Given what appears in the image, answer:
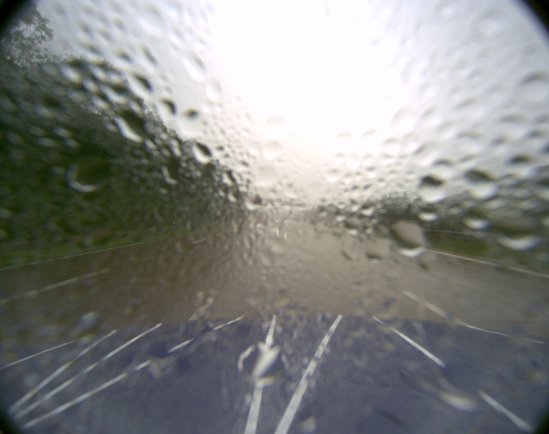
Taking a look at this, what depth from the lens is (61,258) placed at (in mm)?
8611

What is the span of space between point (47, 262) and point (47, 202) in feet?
29.7

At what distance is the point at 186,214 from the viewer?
31721mm

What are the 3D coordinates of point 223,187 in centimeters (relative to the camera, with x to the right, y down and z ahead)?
(-1779, -1086, 6652)

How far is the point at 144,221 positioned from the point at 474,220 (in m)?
49.6

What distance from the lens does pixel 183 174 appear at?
142 feet

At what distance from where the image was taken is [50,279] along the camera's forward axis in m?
5.73

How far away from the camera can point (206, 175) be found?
63.6 m

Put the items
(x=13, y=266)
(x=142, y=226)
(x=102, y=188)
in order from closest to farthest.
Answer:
(x=13, y=266) → (x=102, y=188) → (x=142, y=226)

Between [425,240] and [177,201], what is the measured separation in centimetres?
3611

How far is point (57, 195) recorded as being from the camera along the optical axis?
16309 mm

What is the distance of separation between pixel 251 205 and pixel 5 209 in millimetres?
55930

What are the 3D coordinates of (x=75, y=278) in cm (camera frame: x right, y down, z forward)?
(-598, 176, 575)

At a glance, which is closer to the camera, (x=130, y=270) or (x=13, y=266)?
(x=130, y=270)

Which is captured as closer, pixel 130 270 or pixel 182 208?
pixel 130 270

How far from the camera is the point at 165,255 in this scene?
30.1 feet

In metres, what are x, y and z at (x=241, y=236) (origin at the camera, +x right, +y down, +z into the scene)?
(-2.91, 1.53, 16.70)

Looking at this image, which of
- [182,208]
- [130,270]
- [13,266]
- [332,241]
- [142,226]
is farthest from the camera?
[182,208]

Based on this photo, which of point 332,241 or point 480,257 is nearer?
point 480,257

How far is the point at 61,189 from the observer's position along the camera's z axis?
63.2 ft

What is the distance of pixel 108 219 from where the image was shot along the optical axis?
54.8 ft

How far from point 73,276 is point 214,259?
4172 mm

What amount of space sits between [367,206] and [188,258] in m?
67.5
